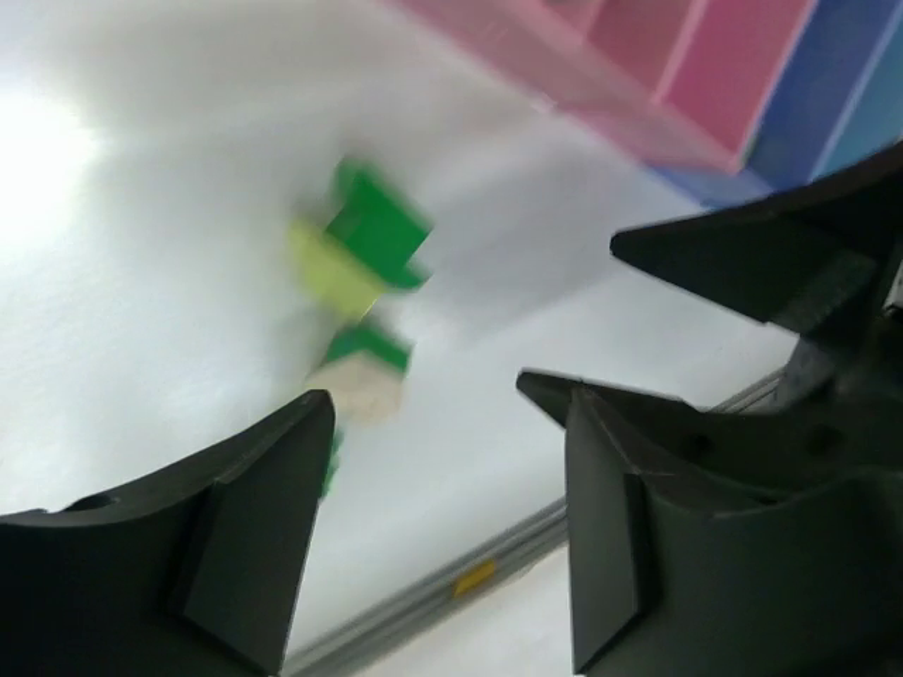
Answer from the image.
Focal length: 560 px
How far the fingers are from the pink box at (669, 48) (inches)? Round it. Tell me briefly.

9 inches, roughly.

